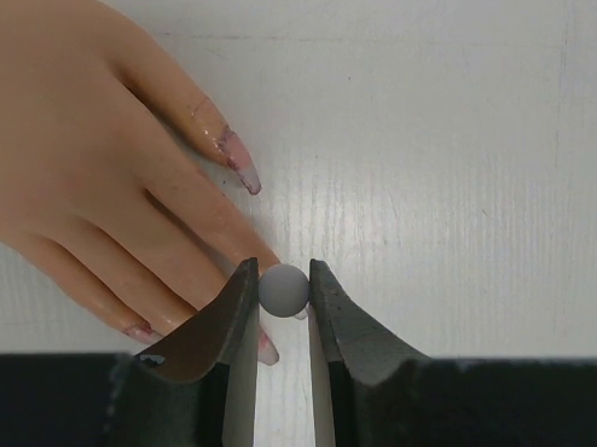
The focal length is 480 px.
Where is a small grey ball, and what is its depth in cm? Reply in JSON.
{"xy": [284, 291], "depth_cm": 13.2}
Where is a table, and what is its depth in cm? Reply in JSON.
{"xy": [481, 161], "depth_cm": 21.1}
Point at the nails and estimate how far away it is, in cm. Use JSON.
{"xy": [241, 162], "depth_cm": 17.7}
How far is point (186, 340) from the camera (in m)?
0.09
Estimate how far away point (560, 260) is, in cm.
22.4
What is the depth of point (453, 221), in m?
0.21
